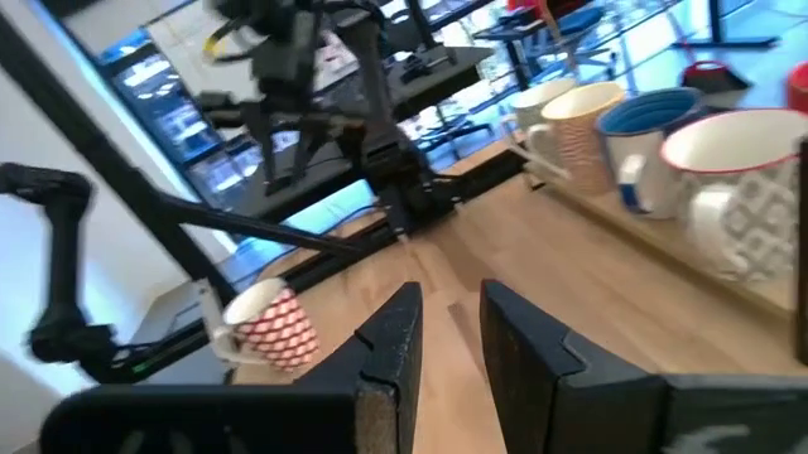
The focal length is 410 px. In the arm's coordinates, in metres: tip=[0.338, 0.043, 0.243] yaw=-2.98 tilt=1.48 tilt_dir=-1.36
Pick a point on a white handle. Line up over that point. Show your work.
White handle: at (711, 203)
Spot straight below the gripper: below the picture
Error right in the picture: about 0.145 m
Error up in the picture: about 0.148 m
Picture right, in the arm's axes = (cos(yaw), sin(yaw)) = (cos(-2.98), sin(-2.98)) = (-0.987, -0.161)
Picture up, in the arm's axes = (-sin(yaw), cos(yaw)) = (0.161, -0.987)
Move = error right * picture right + error up * picture up = 0.145 * (-0.987, -0.161) + 0.148 * (0.161, -0.987) = (-0.119, -0.169) m
Goal = tip + move = (0.338, 0.043) + (-0.119, -0.169) = (0.219, -0.126) m
Distance to move = sqrt((-0.119)^2 + (-0.169)^2) = 0.207 m
Lined up already (within 0.02 m)? 0.207 >= 0.02, so no
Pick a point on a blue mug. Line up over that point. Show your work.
Blue mug: at (635, 126)
Spot straight below the gripper: below the picture
Error right in the picture: about 0.166 m
Error up in the picture: about 0.288 m
Picture right, in the arm's axes = (cos(yaw), sin(yaw)) = (cos(-2.98), sin(-2.98)) = (-0.987, -0.161)
Picture up, in the arm's axes = (-sin(yaw), cos(yaw)) = (0.161, -0.987)
Move = error right * picture right + error up * picture up = 0.166 * (-0.987, -0.161) + 0.288 * (0.161, -0.987) = (-0.117, -0.311) m
Goal = tip + move = (0.338, 0.043) + (-0.117, -0.311) = (0.221, -0.268) m
Distance to move = sqrt((-0.117)^2 + (-0.311)^2) = 0.332 m
Lined up already (within 0.02 m)? 0.332 >= 0.02, so no
